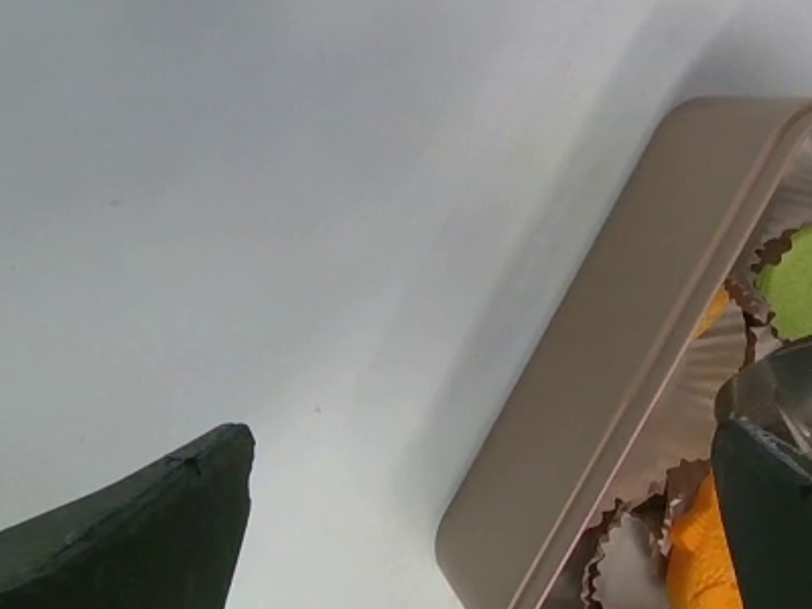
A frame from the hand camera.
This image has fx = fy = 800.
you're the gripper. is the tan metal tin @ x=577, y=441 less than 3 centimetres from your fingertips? no
